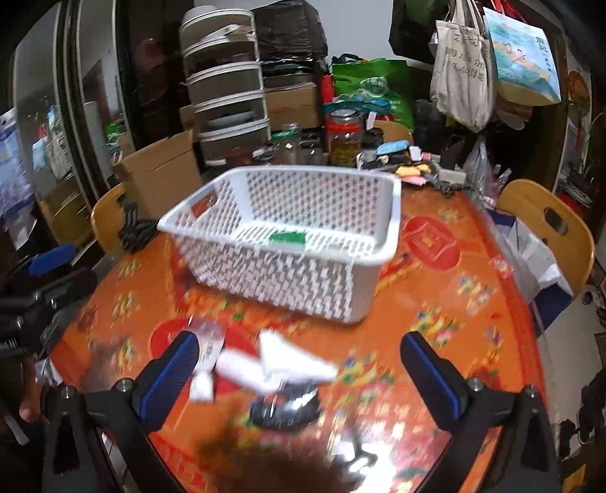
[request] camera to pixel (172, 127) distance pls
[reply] The camera is 1059 millimetres from pixel (172, 127).
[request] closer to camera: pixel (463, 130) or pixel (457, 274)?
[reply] Pixel (457, 274), I think.
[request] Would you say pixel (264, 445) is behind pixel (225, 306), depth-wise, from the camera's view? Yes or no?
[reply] no
